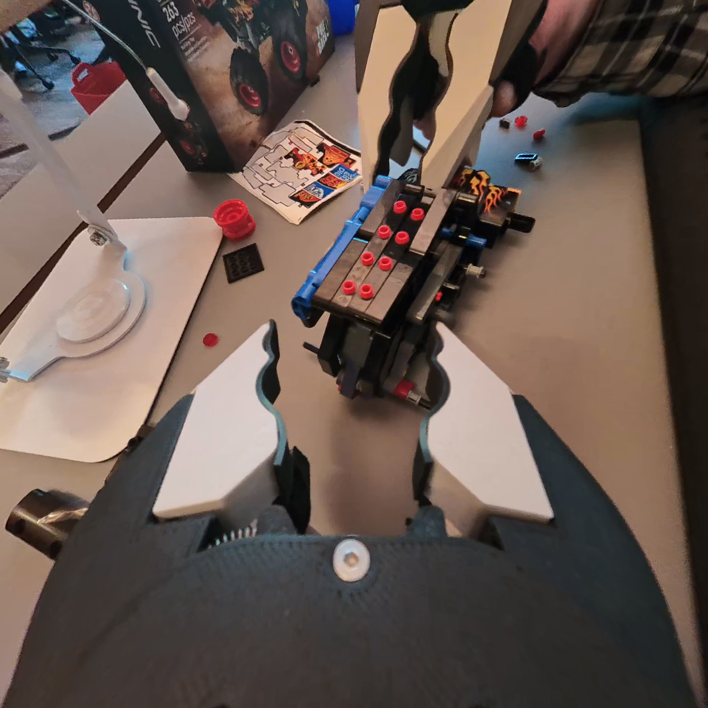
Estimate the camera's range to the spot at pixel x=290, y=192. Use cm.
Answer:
~29.0 cm
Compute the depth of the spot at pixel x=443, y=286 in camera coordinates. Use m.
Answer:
~0.152 m
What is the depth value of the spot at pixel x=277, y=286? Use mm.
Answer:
~244 mm
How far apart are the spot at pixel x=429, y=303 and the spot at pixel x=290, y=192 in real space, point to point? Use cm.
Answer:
~22.3 cm
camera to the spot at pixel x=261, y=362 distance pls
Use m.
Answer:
~0.103 m
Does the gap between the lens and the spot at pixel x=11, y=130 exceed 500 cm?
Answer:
no
